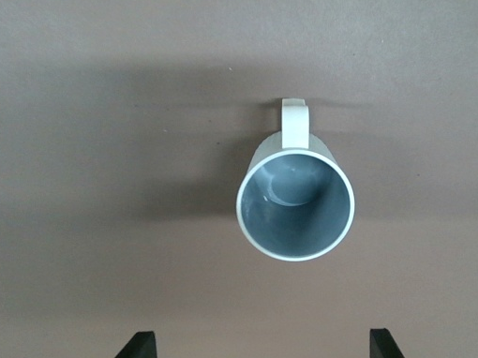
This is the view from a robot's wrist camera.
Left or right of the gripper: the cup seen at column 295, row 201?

right

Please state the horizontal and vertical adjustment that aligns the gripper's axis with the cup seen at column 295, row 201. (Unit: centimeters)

2.0 to the right / 4.0 up

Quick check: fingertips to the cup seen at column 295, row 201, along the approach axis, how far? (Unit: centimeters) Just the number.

18.5

